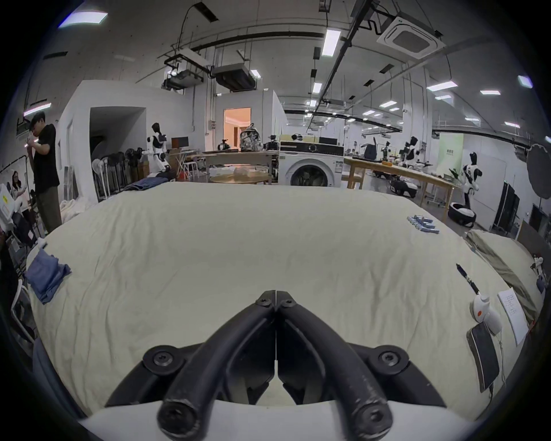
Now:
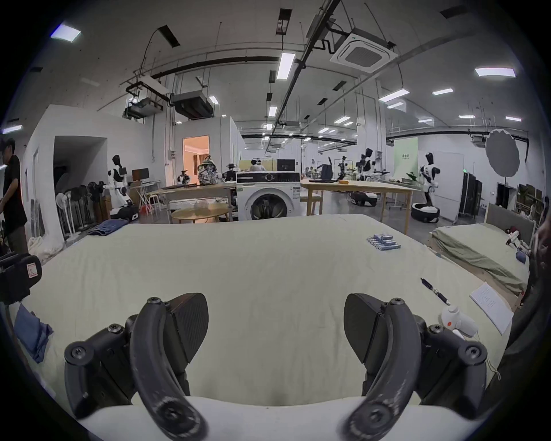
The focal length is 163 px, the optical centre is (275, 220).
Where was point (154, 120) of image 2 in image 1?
[194, 91]
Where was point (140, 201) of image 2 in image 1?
[178, 168]
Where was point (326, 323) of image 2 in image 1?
[365, 284]
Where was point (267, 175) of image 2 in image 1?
[311, 145]
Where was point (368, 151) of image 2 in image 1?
[413, 139]
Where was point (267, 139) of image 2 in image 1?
[309, 116]
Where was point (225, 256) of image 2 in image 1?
[266, 211]
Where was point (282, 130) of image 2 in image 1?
[325, 108]
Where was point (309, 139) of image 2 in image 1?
[353, 120]
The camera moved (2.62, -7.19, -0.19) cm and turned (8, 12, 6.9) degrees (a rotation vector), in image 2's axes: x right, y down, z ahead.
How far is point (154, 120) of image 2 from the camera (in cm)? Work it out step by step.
In image 1: (194, 91)
Lens distortion: too large to triangulate
Estimated depth ≈ 423.0 cm
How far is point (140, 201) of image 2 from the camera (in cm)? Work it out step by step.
In image 1: (178, 168)
Lens distortion: too large to triangulate
Estimated depth ≈ 343.4 cm
